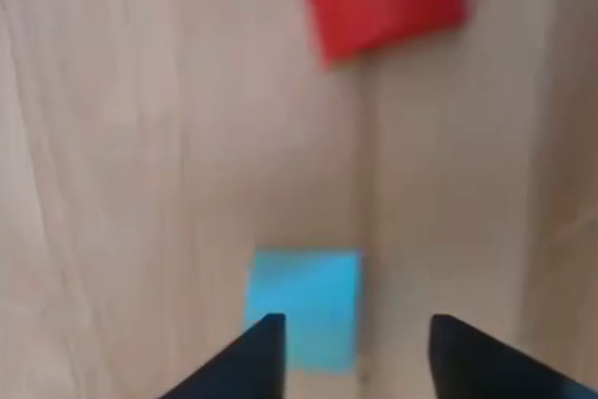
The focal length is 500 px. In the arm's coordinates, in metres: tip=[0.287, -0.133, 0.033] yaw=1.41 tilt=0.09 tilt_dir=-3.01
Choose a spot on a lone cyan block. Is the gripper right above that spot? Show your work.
Lone cyan block: pixel (305, 305)
Going straight down, the gripper lands at: (349, 300)
Gap right in the image ≈ -0.012 m
Gap up in the image ≈ -0.002 m
Image right, in the arm's axes = (cos(yaw), sin(yaw)) = (cos(1.41), sin(1.41)) = (0.160, 0.987)
Image up, in the arm's axes = (-sin(yaw), cos(yaw)) = (-0.987, 0.160)
Move = gap right * image right + gap up * image up = -0.012 * (0.160, 0.987) + (-0.002) * (-0.987, 0.160) = (0.000, -0.012) m
Target = tip + move = (0.287, -0.133) + (0.000, -0.012) = (0.287, -0.145) m
Length of the move = sqrt(0.000^2 + (-0.012)^2) = 0.012 m
Lined up (within 0.02 m)? 0.012 < 0.02, so yes
